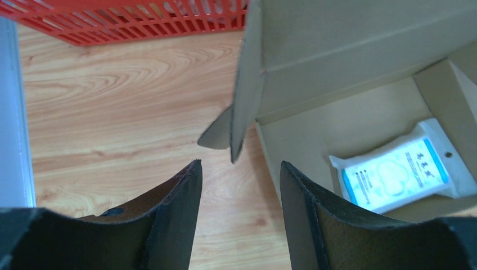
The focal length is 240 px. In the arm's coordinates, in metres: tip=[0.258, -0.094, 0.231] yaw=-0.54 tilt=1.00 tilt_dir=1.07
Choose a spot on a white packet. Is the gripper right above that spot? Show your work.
White packet: at (414, 169)
Where the gripper would land: (250, 164)
Error right in the image: about 0.218 m
Error up in the image: about -0.004 m
Image right, in the arm's axes = (cos(yaw), sin(yaw)) = (cos(-0.54), sin(-0.54)) = (0.858, -0.514)
Image up, in the arm's axes = (-sin(yaw), cos(yaw)) = (0.514, 0.858)
Move = error right * image right + error up * image up = 0.218 * (0.858, -0.514) + (-0.004) * (0.514, 0.858) = (0.185, -0.115) m
New position = tip + move = (0.258, -0.094) + (0.185, -0.115) = (0.443, -0.209) m
Length of the move = sqrt(0.185^2 + (-0.115)^2) = 0.218 m
Lined up (within 0.02 m)? 0.218 >= 0.02, so no
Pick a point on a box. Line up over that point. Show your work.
Box: at (360, 98)
Where the gripper would land: (250, 164)
Error right in the image: about 0.167 m
Error up in the image: about 0.101 m
Image right, in the arm's axes = (cos(yaw), sin(yaw)) = (cos(-0.54), sin(-0.54)) = (0.858, -0.514)
Image up, in the arm's axes = (-sin(yaw), cos(yaw)) = (0.514, 0.858)
Move = error right * image right + error up * image up = 0.167 * (0.858, -0.514) + 0.101 * (0.514, 0.858) = (0.195, 0.001) m
New position = tip + move = (0.258, -0.094) + (0.195, 0.001) = (0.453, -0.093) m
Length of the move = sqrt(0.195^2 + 0.001^2) = 0.195 m
Lined up before the move (within 0.02 m)? 0.195 >= 0.02, so no
